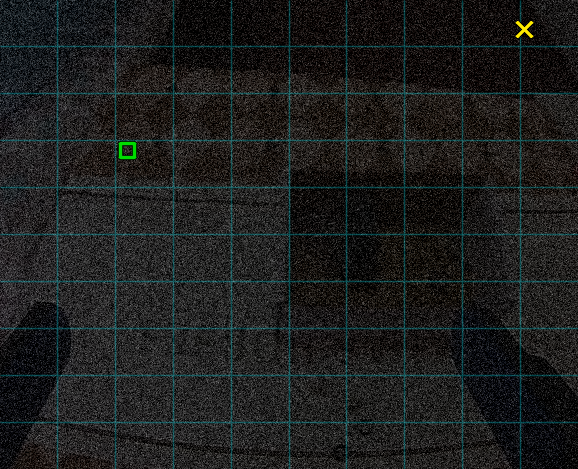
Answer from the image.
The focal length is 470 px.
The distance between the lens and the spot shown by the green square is 470 millimetres.
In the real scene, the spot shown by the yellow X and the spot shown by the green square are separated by 1532 millimetres, point to point.
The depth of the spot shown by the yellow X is 1409 millimetres.
